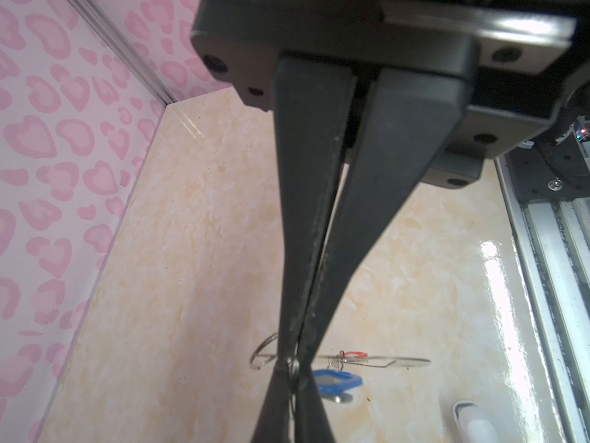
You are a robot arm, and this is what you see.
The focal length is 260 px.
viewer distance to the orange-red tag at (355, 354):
31.8cm.
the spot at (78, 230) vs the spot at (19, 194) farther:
The spot at (78, 230).
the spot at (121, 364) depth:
42.3cm.
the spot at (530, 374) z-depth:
26.1cm.
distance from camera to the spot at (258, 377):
34.4cm.
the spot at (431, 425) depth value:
26.9cm.
